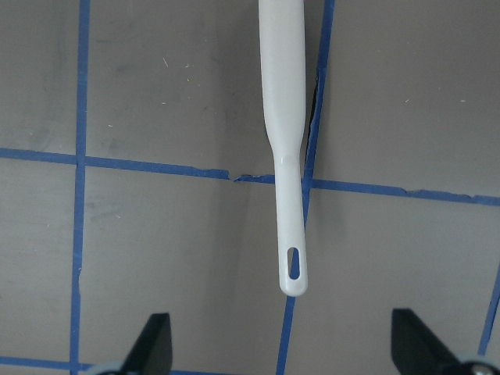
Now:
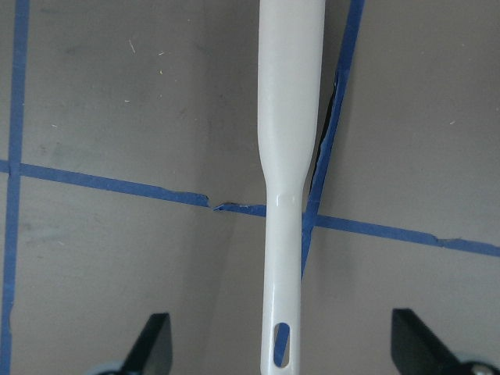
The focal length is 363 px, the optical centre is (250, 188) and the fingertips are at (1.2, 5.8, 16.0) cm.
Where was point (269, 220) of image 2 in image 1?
[277, 176]
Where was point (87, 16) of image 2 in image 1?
[131, 43]
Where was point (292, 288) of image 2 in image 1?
[298, 224]
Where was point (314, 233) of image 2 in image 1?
[311, 193]
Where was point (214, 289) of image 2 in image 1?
[238, 244]
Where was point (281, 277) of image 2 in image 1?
[289, 215]
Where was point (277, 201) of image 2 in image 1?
[282, 162]
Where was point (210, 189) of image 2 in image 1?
[230, 165]
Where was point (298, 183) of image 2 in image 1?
[296, 147]
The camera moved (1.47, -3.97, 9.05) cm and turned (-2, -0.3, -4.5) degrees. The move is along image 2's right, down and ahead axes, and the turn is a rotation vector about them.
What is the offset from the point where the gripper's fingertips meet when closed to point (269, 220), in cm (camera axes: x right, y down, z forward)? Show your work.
In image 1: (277, 176)
Lens distortion: small
With the camera's turn undone = (277, 176) rotated by (2, 0.3, 4.5) degrees = (280, 166)
Shift in y = 166 - 220 = -54 px
Pixels from centre = 166 - 188 = -22 px
Depth = (focal length · move down - pixels from centre · move ahead) / shift = (363 · (-3.97) - (-22) · 9.05) / (-54) = (-1441.11 - (-199.1)) / (-54) = -1242.01 / (-54) = 23.0 cm
Right of the camera = (x - centre x) · depth / focal length = (269 - 250) · 23.0 / 363 = 1.2 cm
Down from the camera = (y - centre y) · depth / focal length = (220 - 188) · 23.0 / 363 = 2.0 cm
From the fingertips = (right, down, depth) - fingertips = (1.2, 2.0, 23.0) - (1.2, 5.8, 16.0) = (0.0, -3.8, 7.0) cm
Would the fingertips close on that exact spot? no
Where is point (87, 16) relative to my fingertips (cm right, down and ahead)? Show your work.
In image 1: (131, 43)
Lens distortion: small
With the camera's turn undone = (131, 43) rotated by (2, 0.3, 4.5) degrees = (144, 19)
Shift in x = 144 - 87 = 57 px
Pixels from centre = 144 - 250 = -106 px
Depth = (focal length · move right - pixels from centre · move ahead) / shift = (363 · 1.47 - (-106) · 9.05) / 57 = (533.61 - (-959.3)) / 57 = 1492.91 / 57 = 26.2 cm
Right of the camera ≈ -11.8 cm
Down from the camera ≈ -12.5 cm
From the fingertips = (right, down, depth) - fingertips = (-11.8, -12.5, 26.2) - (1.2, 5.8, 16.0) = (-13.0, -18.3, 10.2) cm
Would the fingertips close on that exact spot? no
